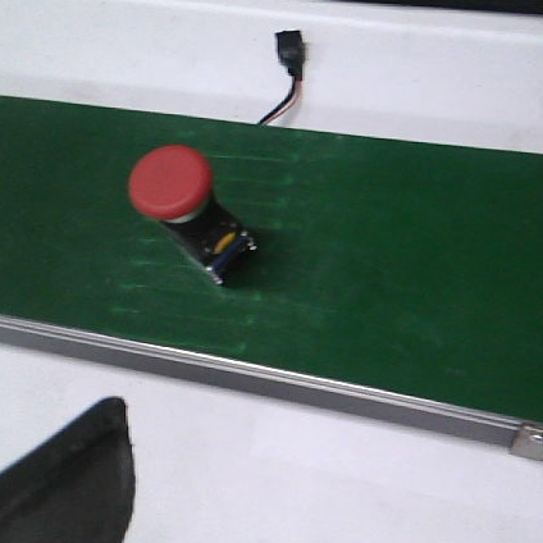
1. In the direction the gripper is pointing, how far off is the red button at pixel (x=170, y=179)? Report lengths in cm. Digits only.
16.5
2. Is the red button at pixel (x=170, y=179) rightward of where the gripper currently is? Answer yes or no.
no
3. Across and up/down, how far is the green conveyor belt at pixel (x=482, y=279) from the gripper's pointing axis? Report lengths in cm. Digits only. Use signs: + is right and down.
[7.0, 4.8]
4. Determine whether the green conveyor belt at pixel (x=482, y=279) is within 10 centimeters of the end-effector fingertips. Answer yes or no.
no
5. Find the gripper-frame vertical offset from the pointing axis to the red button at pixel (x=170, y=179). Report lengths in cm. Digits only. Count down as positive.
-1.2
